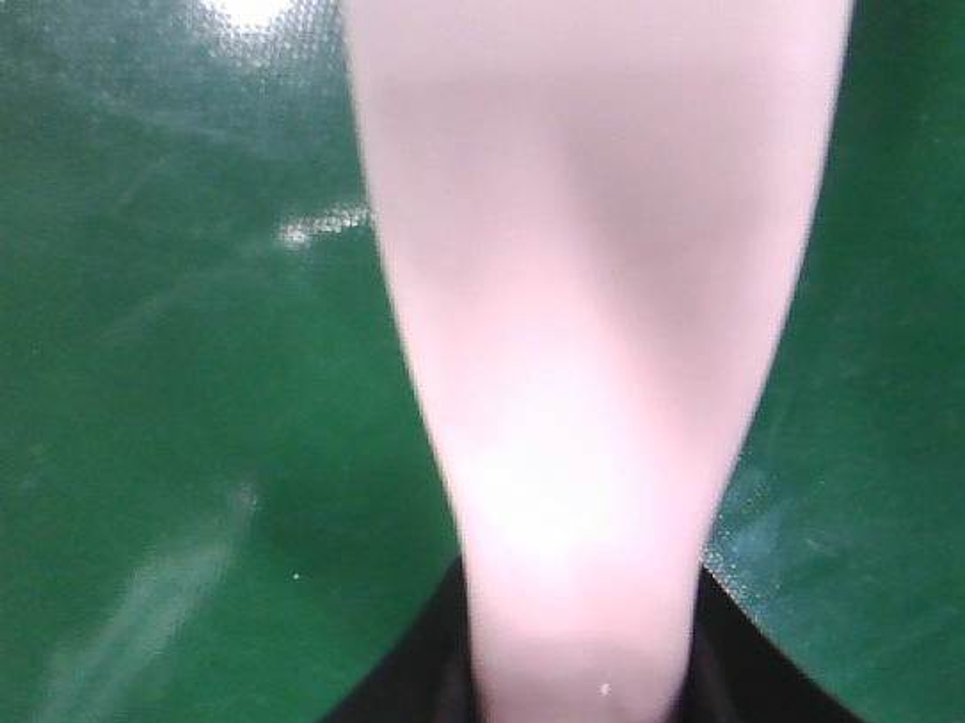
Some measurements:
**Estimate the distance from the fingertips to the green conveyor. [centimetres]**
7.3 cm

